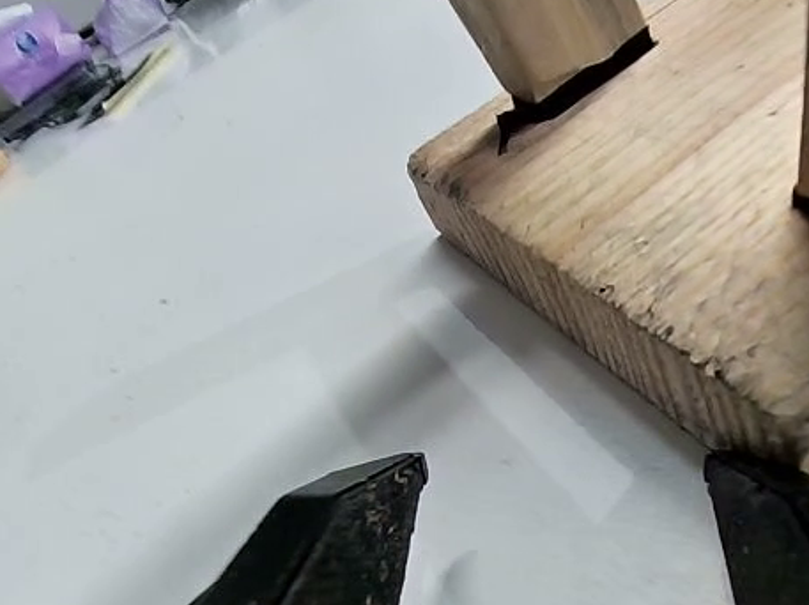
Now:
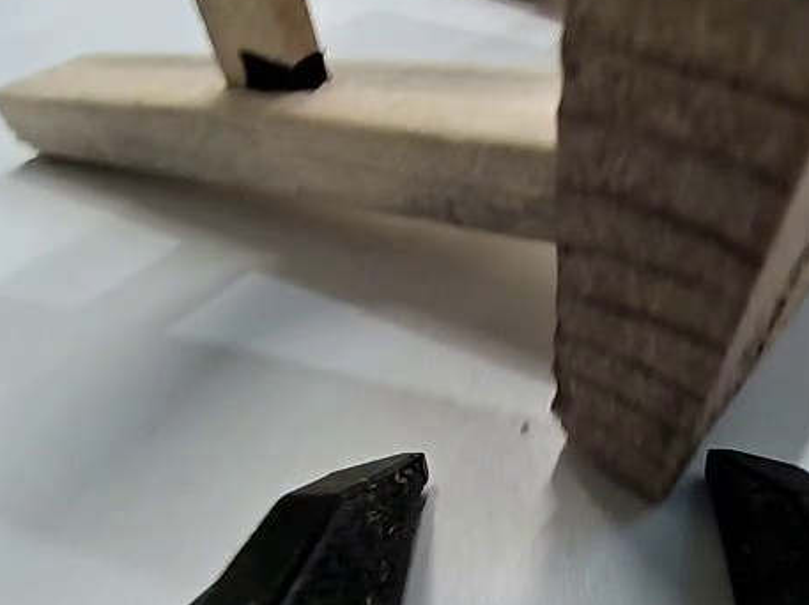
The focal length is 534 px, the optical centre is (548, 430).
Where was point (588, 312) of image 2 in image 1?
moved
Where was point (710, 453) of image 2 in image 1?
on the gripper
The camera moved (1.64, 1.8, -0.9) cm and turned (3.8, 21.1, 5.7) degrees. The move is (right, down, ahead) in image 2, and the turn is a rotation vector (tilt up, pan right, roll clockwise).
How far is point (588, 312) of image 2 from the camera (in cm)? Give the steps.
Match in image 1: it moved, so can't triangulate
Estimated depth ≈ 8.0 cm
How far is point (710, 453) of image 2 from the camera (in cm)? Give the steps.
Match in image 1: it moves with the camera, so can't triangulate
Estimated depth ≈ 10.0 cm
